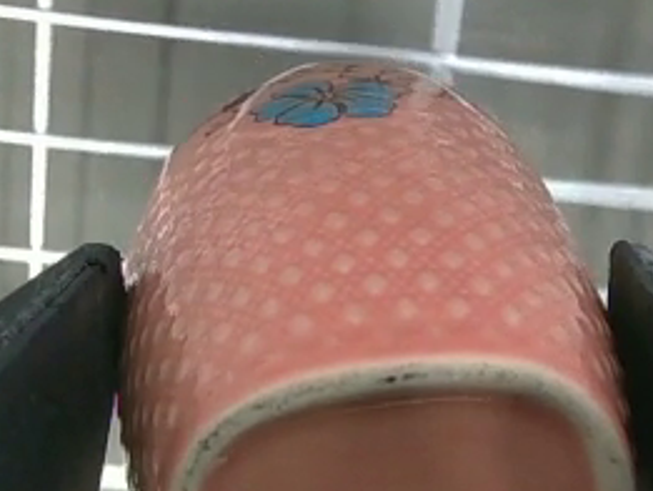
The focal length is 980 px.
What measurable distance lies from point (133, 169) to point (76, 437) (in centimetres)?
13.7

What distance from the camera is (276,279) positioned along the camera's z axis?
0.368ft

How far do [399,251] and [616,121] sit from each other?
17.1cm

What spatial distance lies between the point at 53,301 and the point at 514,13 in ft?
0.545

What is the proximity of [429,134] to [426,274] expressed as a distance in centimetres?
3.5

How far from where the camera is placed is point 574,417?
0.101m

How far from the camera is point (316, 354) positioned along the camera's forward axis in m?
0.100

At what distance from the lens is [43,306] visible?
12.0cm

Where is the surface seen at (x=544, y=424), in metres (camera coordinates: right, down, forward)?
(0.022, 0.018, 0.101)

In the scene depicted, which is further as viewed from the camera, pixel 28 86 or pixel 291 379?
pixel 28 86

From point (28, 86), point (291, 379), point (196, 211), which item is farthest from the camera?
point (28, 86)

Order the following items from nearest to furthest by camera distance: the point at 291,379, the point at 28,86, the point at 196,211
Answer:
1. the point at 291,379
2. the point at 196,211
3. the point at 28,86

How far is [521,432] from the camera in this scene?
0.333 ft

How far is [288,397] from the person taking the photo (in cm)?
9.8

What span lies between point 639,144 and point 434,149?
0.151m

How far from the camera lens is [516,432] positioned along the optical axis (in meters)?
0.101

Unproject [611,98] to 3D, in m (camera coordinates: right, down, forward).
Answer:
(0.077, -0.040, 0.260)

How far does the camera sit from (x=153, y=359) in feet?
0.391

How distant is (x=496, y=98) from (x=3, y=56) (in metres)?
0.127

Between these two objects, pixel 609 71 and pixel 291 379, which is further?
pixel 609 71

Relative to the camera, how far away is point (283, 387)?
0.099m

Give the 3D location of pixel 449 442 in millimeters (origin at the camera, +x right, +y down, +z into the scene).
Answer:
(13, 20, 101)
